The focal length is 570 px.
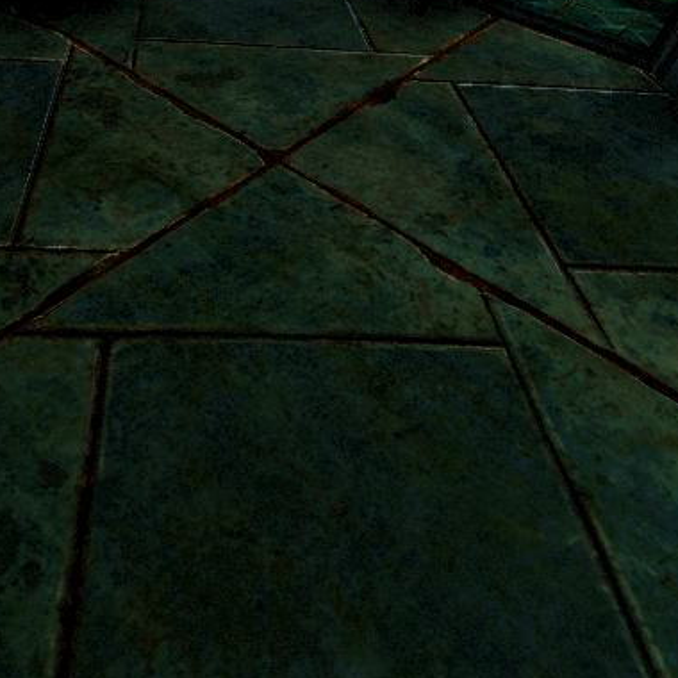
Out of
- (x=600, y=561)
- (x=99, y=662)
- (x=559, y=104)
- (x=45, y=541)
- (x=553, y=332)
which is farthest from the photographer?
(x=559, y=104)

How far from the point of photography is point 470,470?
3.10 metres

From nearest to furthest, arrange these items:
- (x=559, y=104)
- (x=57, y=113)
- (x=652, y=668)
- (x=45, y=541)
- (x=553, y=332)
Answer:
(x=45, y=541) → (x=652, y=668) → (x=553, y=332) → (x=57, y=113) → (x=559, y=104)

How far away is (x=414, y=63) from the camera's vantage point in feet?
18.3

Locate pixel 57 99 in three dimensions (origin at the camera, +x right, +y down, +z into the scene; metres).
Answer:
(-2.37, -2.03, 4.31)

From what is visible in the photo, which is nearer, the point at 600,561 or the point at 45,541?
the point at 45,541

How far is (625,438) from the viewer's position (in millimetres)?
3402

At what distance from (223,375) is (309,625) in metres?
1.23

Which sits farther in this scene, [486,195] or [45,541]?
[486,195]

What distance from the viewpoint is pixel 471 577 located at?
280cm

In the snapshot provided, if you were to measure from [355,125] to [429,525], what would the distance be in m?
3.27

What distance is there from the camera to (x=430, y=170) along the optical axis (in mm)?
4551

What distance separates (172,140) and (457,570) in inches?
136

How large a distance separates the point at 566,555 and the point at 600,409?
0.89 meters

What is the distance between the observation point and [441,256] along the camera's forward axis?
3.99m

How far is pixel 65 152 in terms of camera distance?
394 cm

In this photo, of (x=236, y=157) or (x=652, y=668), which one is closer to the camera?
(x=652, y=668)

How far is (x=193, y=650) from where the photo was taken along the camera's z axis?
2.39 meters

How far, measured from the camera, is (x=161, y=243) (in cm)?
359

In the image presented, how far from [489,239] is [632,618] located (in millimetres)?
2291

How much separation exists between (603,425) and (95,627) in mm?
2699

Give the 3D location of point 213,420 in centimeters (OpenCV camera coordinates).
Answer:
(-66, 41, 296)

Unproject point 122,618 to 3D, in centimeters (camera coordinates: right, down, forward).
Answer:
(-89, 112, 239)
